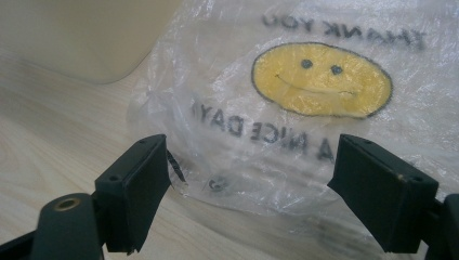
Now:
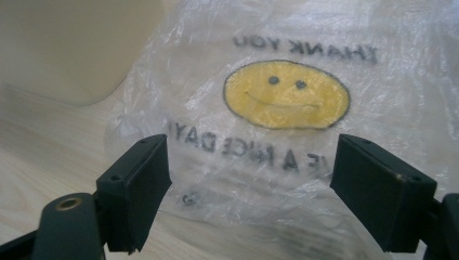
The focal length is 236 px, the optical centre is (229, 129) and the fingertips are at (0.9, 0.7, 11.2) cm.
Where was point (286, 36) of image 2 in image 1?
[323, 15]
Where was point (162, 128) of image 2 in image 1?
[190, 108]
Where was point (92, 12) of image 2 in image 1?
out of view
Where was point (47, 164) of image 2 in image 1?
[65, 143]
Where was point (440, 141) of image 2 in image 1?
out of view
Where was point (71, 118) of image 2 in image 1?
[91, 97]
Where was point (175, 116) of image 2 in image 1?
[202, 97]
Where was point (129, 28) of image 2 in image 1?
out of view
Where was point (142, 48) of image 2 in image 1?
[168, 22]
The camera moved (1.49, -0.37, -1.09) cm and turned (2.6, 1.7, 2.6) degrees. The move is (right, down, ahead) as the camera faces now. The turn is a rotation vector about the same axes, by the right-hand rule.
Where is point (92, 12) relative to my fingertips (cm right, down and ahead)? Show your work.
In image 1: out of view, so can't triangulate
Estimated depth ≈ 17.0 cm
Right of the camera = (x - centre x) * depth / focal length = (92 - 229) * 17.0 / 236 = -9.9 cm
Down from the camera = (y - centre y) * depth / focal length = (12 - 129) * 17.0 / 236 = -8.4 cm
Offset = (right, down, depth) - fingertips = (-9.9, -8.4, 17.0) - (0.9, 0.7, 11.2) = (-10.8, -9.1, 5.8) cm
Between the fingers? no
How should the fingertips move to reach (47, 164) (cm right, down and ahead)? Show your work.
In image 1: (65, 143)
Lens distortion: small
Without the rotation = (65, 143) rotated by (-2.6, -1.7, -2.6) degrees = (55, 162)
Parallax in x = 55 - 47 = 8 px, too small to triangulate
Estimated depth ≈ 17.6 cm
Right of the camera = (x - centre x) * depth / focal length = (47 - 229) * 17.6 / 236 = -13.6 cm
Down from the camera = (y - centre y) * depth / focal length = (164 - 129) * 17.6 / 236 = 2.6 cm
Offset = (right, down, depth) - fingertips = (-13.6, 2.6, 17.6) - (0.9, 0.7, 11.2) = (-14.5, 1.9, 6.4) cm
Between the fingers? no
